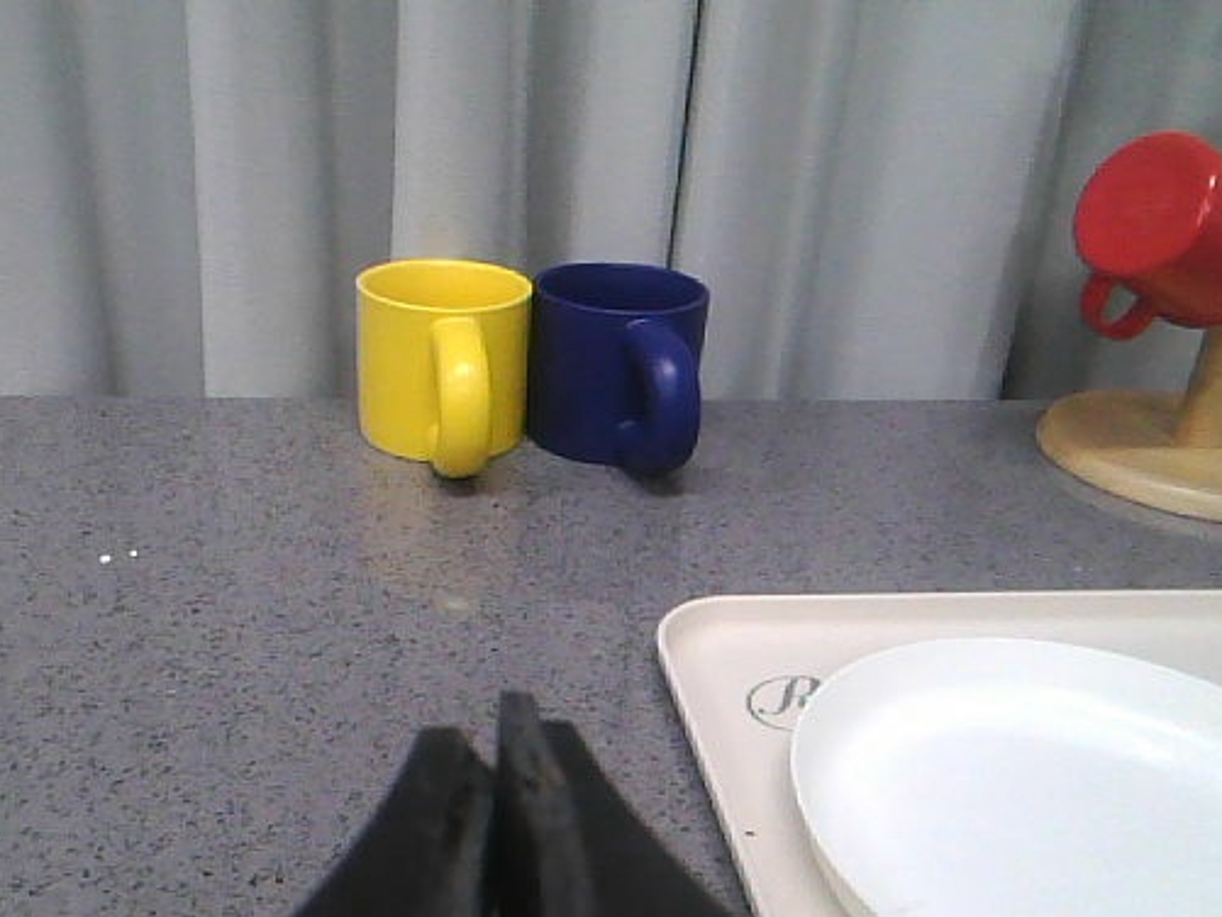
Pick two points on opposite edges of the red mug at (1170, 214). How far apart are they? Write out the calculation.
Real span ≈ 8.3 cm
Endpoints: (1170, 132), (1170, 320)
Apparent span = 320 − 132 = 188 px
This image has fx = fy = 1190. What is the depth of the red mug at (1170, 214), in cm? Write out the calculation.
Distance from the camera = focal length × real span ÷ apparent span = 1190 × 8.3 ÷ 188 = 52.5 cm
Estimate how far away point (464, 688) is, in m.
0.43
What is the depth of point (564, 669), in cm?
44.1
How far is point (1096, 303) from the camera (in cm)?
57.8
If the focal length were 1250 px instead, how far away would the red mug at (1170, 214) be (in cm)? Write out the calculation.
Distance from the camera = focal length × real span ÷ apparent span = 1250 × 8.3 ÷ 188 = 55.2 cm
